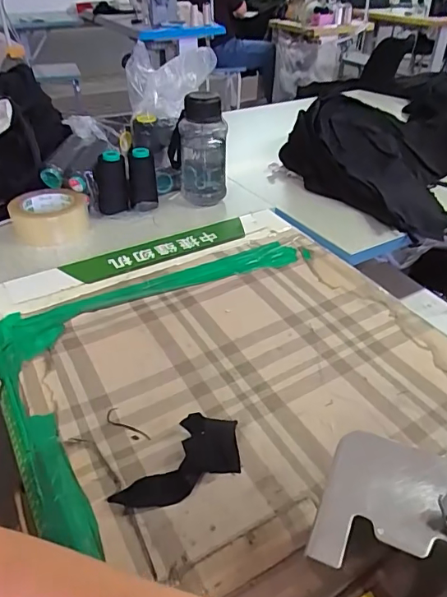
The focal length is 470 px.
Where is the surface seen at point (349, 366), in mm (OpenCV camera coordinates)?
(150, 80, 558)

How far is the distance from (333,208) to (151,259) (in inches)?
15.78

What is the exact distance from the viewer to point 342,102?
111.0 centimetres

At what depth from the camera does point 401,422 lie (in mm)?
495

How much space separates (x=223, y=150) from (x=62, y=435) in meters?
0.592

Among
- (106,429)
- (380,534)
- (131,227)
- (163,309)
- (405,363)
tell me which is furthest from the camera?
(131,227)

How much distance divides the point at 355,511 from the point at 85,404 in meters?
0.306

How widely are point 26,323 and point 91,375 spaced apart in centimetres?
13.8

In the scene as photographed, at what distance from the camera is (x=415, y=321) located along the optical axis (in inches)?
24.60

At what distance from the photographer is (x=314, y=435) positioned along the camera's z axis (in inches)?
18.74

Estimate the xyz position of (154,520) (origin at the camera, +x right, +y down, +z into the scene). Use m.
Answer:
(-0.059, 0.192, 0.407)

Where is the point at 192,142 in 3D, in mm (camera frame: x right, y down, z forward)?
(-56, -283, 856)

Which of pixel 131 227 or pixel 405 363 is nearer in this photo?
pixel 405 363

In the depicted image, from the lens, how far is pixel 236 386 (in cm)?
53.1

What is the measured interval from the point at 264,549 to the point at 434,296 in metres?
0.982

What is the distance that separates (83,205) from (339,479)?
2.065ft

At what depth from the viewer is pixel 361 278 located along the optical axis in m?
0.699

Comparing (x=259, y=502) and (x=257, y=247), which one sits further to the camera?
(x=257, y=247)

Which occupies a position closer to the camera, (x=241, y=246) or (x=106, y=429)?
(x=106, y=429)

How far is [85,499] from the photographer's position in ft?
1.383

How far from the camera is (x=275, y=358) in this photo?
565 mm

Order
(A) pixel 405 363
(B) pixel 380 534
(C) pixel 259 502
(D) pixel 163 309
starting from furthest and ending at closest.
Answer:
(D) pixel 163 309
(A) pixel 405 363
(C) pixel 259 502
(B) pixel 380 534

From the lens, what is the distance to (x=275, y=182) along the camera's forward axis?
1.014 m
